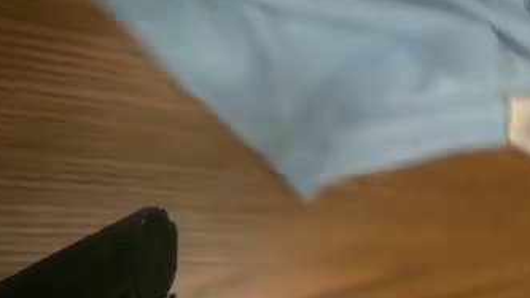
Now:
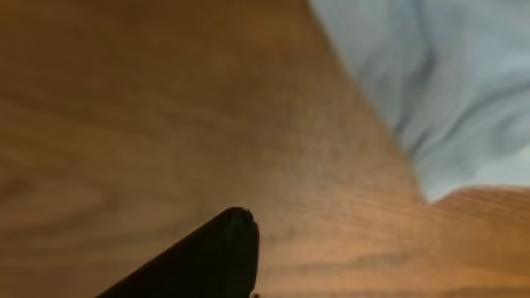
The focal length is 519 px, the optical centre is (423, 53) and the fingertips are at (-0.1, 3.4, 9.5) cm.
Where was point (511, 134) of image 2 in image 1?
[354, 118]
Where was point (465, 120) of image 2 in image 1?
[309, 111]
